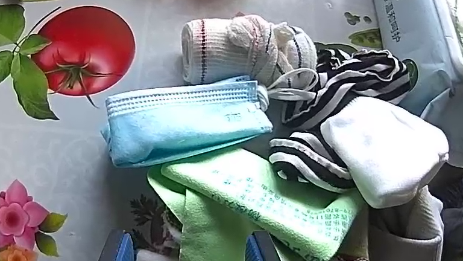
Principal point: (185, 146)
Using a camera-centered coordinate system with x right, y down, z forward, where is the blue face mask, in cm?
Answer: (-1.2, -1.0, 17.1)
